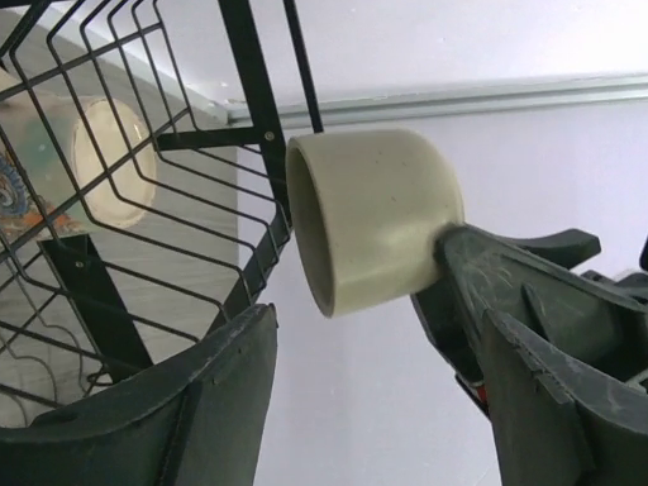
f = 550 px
What's farther from the viewpoint: the surface at <247, 144> or the surface at <611, 130>?

Comparing the surface at <247, 144> with the surface at <611, 130>, the object at greater depth is the surface at <611, 130>.

Tell me the depth offset from the surface at <267, 357> to the surface at <629, 155>. No need to be exact.

The distance from the camera to the surface at <629, 155> exceeds that to the surface at <267, 357> by 58 cm.

Estimate depth: the surface at <261, 0>. No need to be exact.

In camera coordinates, the surface at <261, 0> has a depth of 53 cm.

From this vantage point, how far off is the surface at <210, 42>? No need to be exact.

The photo places the surface at <210, 42> at a depth of 63 cm.

Determine whether the surface at <399, 460> is located at a distance greater than 100 cm from the camera.

No

